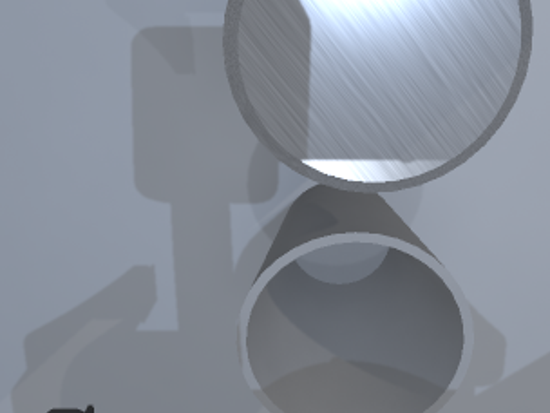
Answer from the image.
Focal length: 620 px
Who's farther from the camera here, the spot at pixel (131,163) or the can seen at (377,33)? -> It's the spot at pixel (131,163).
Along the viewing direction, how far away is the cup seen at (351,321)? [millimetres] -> Approximately 253 millimetres.
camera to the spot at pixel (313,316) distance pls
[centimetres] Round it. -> Its depth is about 25 centimetres.
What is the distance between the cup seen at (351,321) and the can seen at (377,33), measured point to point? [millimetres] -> roughly 142 millimetres
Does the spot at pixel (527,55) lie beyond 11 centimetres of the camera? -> yes
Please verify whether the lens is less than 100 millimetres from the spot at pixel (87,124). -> no
